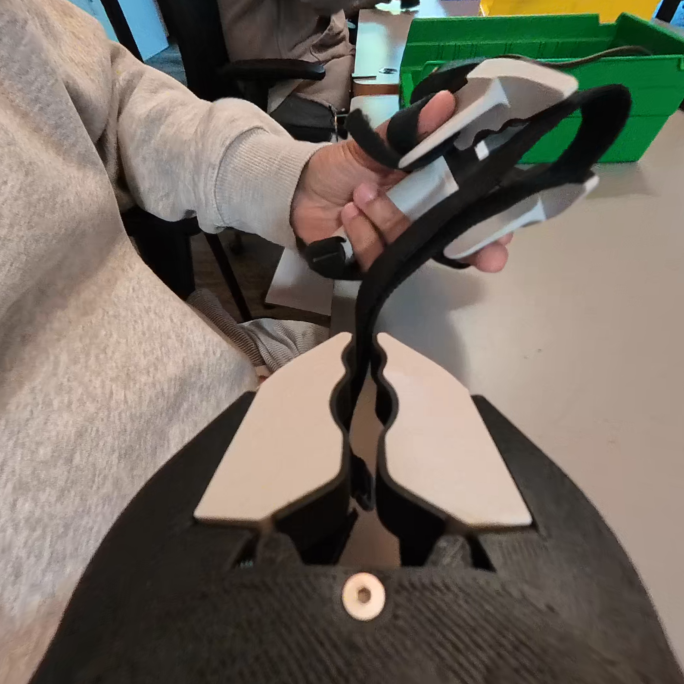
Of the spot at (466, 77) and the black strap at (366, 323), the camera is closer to the black strap at (366, 323).
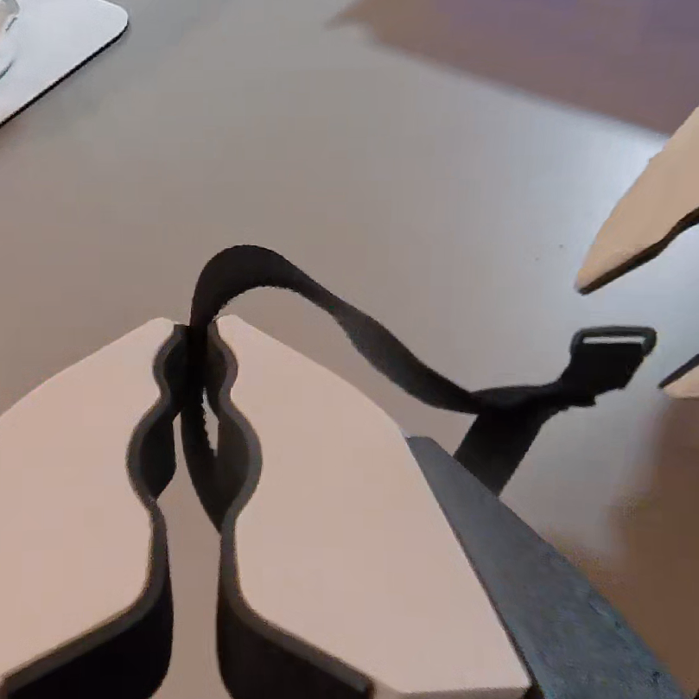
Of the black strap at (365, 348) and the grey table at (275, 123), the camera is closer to the black strap.
